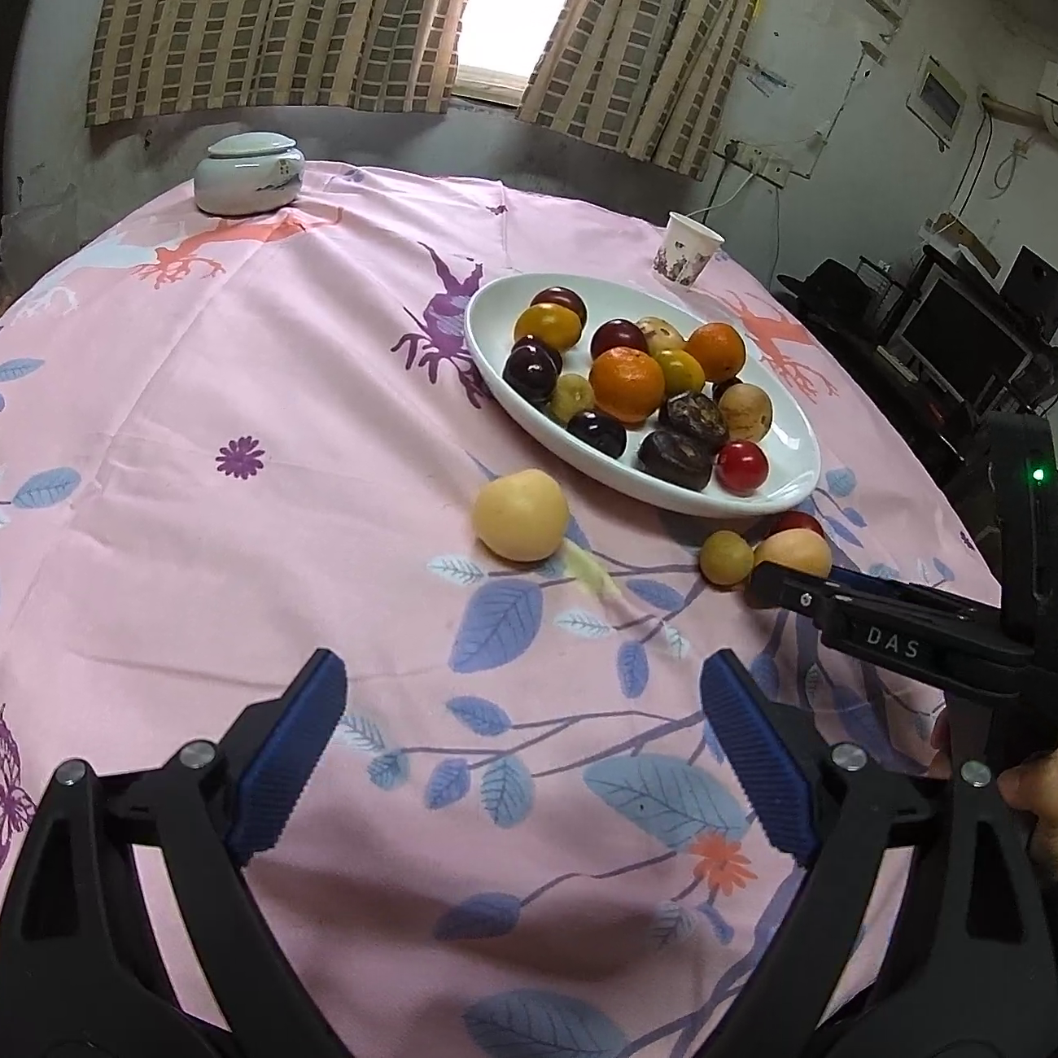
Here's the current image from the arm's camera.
Q: Is the width of the pale yellow fruit near (519, 512) smaller than 2 centimeters? Return JSON.
A: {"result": false}
Q: Toward the pink flowered cloth near (216, 453): does the white plate near (790, 446) go closer to the camera or farther from the camera? Return JSON.
A: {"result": "closer"}
Q: Is the pale yellow fruit near (519, 512) closer to the camera or farther from it than the white ceramic jar near (252, 170)? Return JSON.
A: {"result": "closer"}
Q: If the white plate near (790, 446) were picked up and set down at the pale yellow fruit near (519, 512), which way would it have moved across the image: left or right? Return JSON.
A: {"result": "left"}
